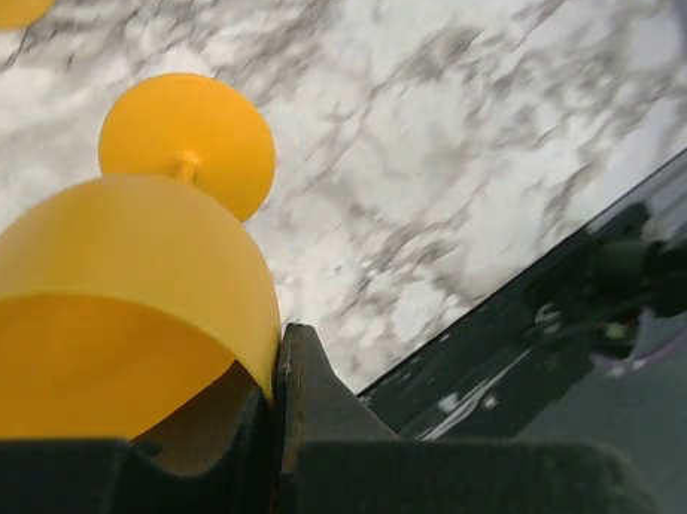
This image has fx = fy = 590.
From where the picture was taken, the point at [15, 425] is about 5.0 inches away.
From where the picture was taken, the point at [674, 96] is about 26.1 inches away.
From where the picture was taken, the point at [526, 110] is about 21.1 inches away.
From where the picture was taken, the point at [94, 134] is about 13.4 inches away.
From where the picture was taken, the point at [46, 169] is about 12.8 inches away.
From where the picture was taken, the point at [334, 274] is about 16.9 inches away.
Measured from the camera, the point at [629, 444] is 24.0 inches away.
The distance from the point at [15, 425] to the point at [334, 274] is 12.2 inches.
